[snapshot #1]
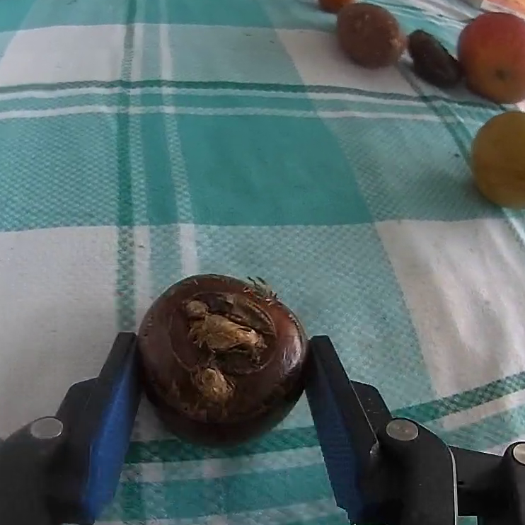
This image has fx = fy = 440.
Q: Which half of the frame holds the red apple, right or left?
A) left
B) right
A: B)
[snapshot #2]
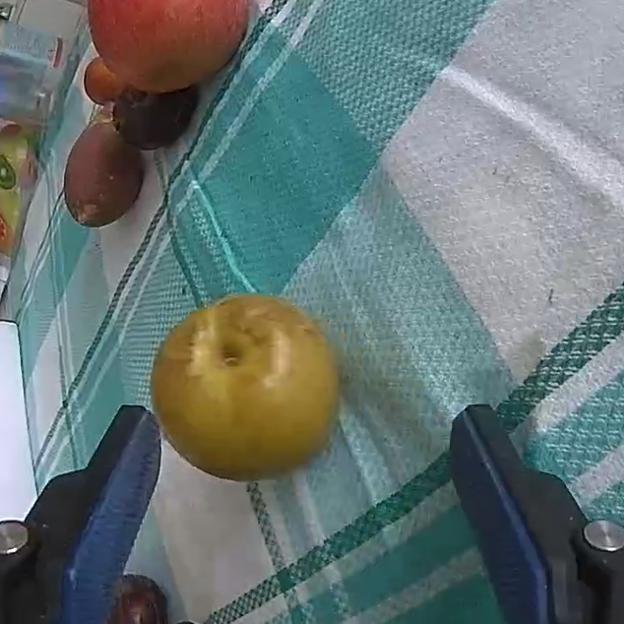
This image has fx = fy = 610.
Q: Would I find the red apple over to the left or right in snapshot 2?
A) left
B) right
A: A)
